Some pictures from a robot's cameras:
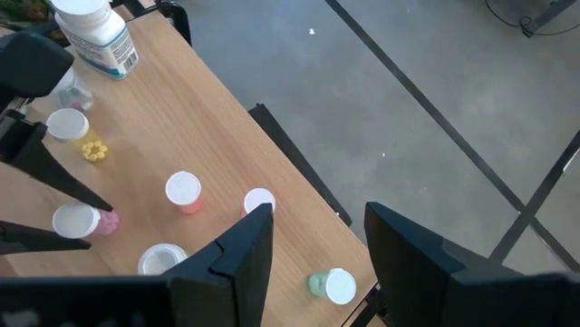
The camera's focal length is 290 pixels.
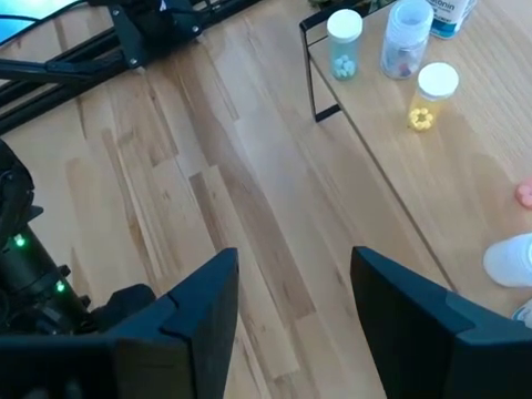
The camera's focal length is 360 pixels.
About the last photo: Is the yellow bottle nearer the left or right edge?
right

